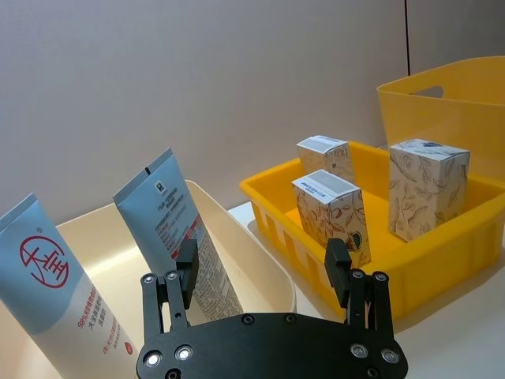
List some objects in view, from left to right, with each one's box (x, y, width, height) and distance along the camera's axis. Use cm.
- cream plastic bin: [0, 181, 296, 198]; 43.5 cm
- blue and white tube: [0, 194, 138, 185]; 18.7 cm
- blue and white tube: [114, 148, 128, 176]; 19.5 cm
- yellow plastic basket: [241, 142, 264, 176]; 23.5 cm
- small patterned box: [292, 170, 79, 97]; 25.1 cm
- small patterned box: [297, 136, 57, 46]; 35.4 cm
- yellow plastic basket: [378, 56, 127, 124]; 34.3 cm
- small patterned box: [389, 139, 80, 102]; 27.5 cm

